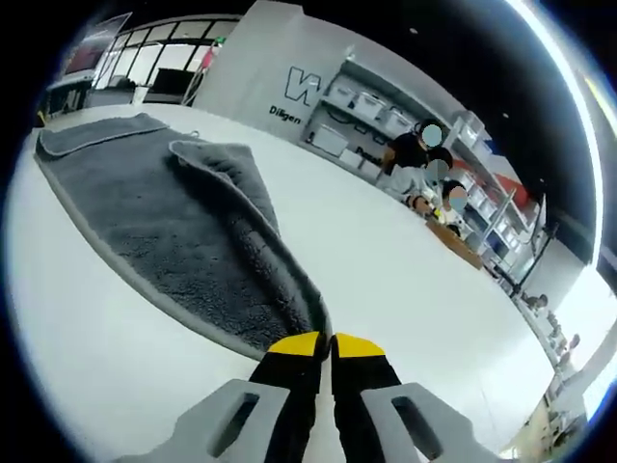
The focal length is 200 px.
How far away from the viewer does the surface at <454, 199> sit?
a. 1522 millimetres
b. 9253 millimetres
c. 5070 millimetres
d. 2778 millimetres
a. 1522 millimetres
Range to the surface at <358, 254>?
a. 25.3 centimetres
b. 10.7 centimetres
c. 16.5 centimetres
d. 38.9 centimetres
a. 25.3 centimetres
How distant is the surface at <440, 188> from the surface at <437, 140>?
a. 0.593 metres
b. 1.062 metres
a. 0.593 metres
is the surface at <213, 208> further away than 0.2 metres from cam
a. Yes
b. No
b. No
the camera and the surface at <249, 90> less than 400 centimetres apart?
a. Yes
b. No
a. Yes
